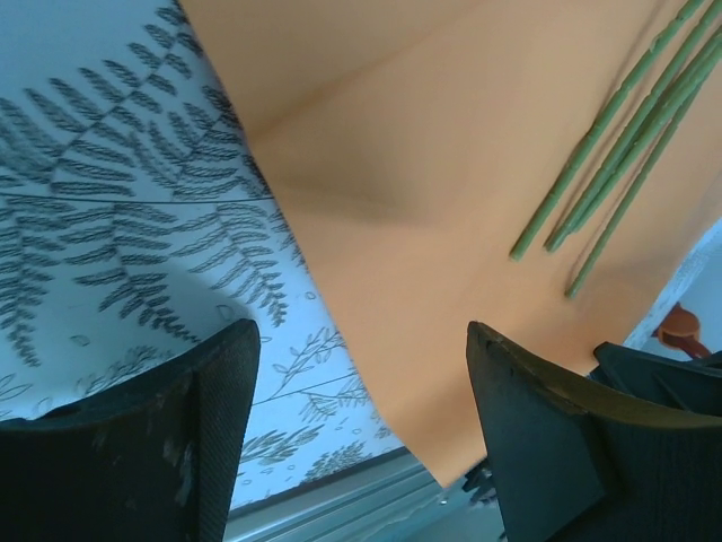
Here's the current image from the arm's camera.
please estimate depth for point 265,425
Maybe 189 mm.
Distance, point 265,425 to point 249,431?
Around 7 mm.
Along the viewing direction, how far away is point 249,431?
The depth is 184 mm.
How far into the scene is point 238,352, counting from the camera?
About 128 mm.
Depth of point 196,140 from the viewer?
About 107 mm.
